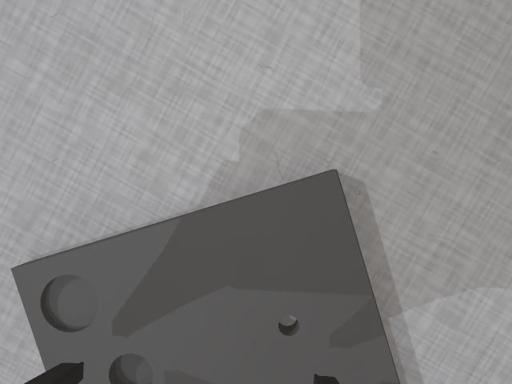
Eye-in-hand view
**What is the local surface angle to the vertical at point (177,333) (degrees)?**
Approx. 90 degrees

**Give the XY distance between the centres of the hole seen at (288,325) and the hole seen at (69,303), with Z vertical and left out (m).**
Approx. 0.083 metres

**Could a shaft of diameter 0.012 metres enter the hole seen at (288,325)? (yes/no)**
No

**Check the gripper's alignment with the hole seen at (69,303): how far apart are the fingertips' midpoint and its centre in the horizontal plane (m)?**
Approx. 0.054 metres

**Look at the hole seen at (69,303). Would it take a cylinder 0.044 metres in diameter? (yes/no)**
No

